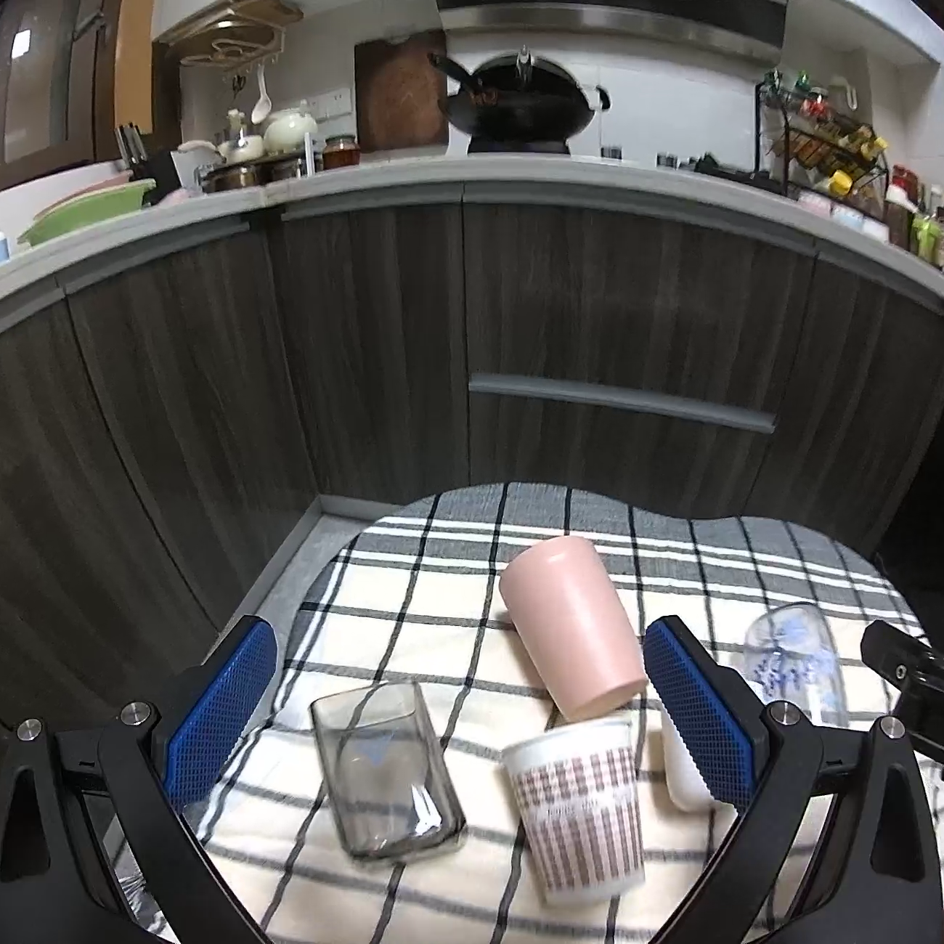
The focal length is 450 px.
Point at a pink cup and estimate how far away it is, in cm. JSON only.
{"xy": [571, 636], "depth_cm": 24.8}
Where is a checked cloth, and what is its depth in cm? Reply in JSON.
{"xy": [436, 582], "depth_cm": 35.8}
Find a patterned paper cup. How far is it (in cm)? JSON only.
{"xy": [578, 799], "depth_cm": 16.8}
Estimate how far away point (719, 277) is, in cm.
56.6
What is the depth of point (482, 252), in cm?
65.1
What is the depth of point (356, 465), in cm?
100.4
